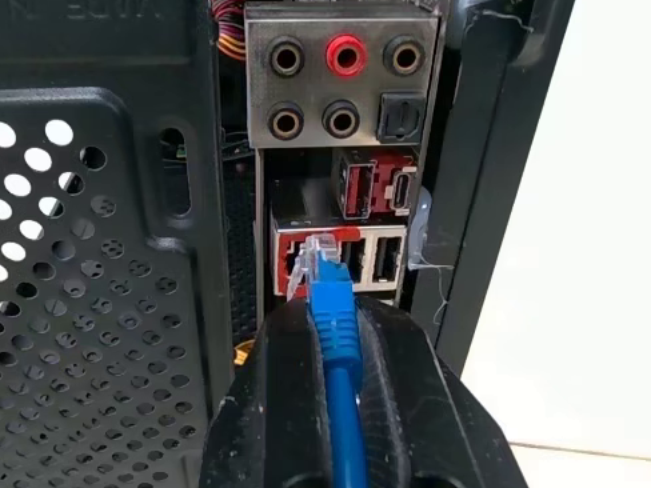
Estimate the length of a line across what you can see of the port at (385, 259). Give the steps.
Physical size ≈ 1.2 cm
Edge pixels: (383, 281), (389, 237)
Size in pixels = √((389 - 383)² + (281 - 237)²) = 44 px
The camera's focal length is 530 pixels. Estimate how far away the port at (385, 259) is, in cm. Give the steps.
Distance = focal length × physical size / size in pixels = 530 × 1.2 / 44 = 14.5 cm
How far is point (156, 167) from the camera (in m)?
0.115
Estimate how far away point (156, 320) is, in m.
0.135
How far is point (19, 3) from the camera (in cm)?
9.2
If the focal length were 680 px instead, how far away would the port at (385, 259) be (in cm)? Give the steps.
Distance = focal length × physical size / size in pixels = 680 × 1.2 / 44 = 18.5 cm
